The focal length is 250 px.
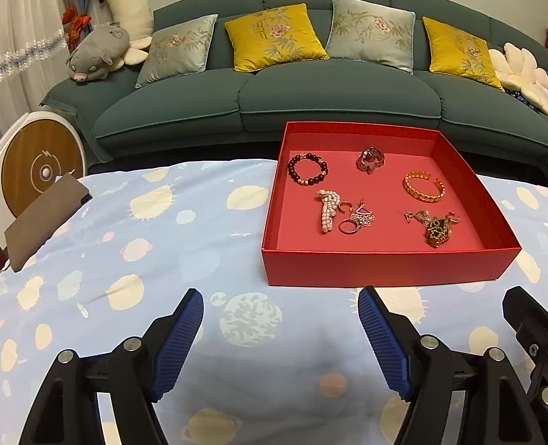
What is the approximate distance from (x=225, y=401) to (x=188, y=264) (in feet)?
0.46

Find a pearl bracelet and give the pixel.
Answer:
(328, 216)

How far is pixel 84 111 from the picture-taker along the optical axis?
852 millimetres

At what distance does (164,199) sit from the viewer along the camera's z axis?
32.5 cm

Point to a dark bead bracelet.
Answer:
(307, 169)

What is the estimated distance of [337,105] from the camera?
2.416 ft

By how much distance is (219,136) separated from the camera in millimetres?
900

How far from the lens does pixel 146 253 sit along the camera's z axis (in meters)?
0.26

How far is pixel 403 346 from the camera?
6.8 centimetres

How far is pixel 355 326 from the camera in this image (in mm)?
183

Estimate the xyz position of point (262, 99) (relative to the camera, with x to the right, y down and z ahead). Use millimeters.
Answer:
(-39, -408, 776)

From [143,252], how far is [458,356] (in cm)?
29.2

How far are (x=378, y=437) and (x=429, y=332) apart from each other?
0.311 ft

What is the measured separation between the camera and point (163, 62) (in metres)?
1.00

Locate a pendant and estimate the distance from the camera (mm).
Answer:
[357, 222], 260 mm

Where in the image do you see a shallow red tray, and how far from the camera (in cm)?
(383, 270), 18.5 cm

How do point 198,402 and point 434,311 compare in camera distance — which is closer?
point 198,402

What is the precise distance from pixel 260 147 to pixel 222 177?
0.74 metres

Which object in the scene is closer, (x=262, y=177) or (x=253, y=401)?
(x=253, y=401)

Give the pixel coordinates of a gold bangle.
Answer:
(425, 192)

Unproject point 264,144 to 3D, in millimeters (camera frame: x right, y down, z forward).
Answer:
(-42, -323, 1032)

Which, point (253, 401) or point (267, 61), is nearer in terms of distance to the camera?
point (253, 401)
